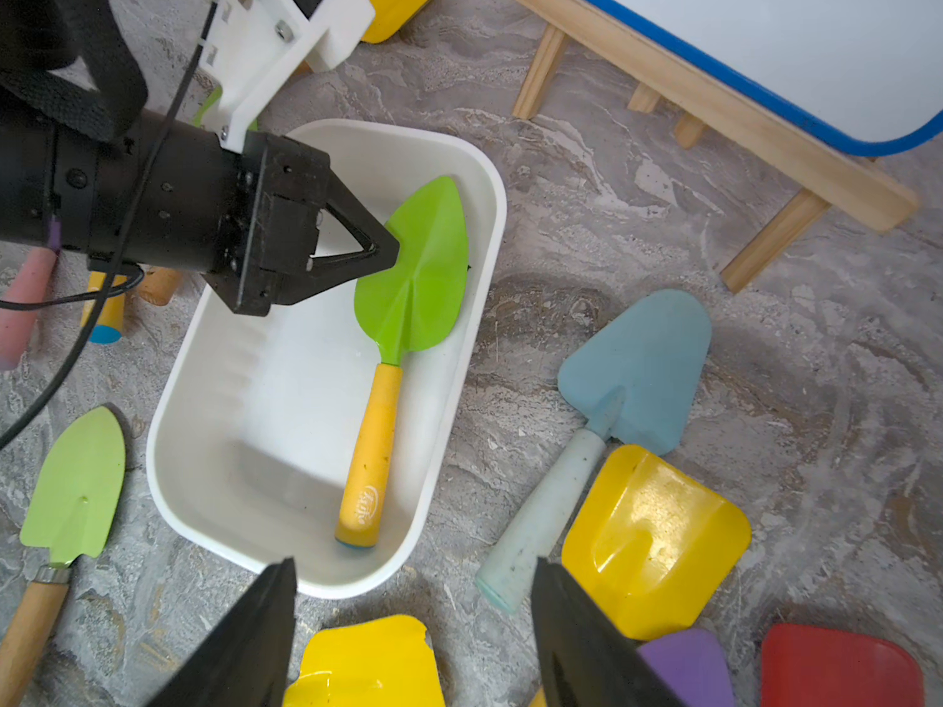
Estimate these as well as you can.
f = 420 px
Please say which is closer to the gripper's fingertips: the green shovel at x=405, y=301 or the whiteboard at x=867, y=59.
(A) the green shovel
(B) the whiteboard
(A)
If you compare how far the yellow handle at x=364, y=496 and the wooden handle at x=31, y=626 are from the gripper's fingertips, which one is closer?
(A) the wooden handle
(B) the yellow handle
(B)
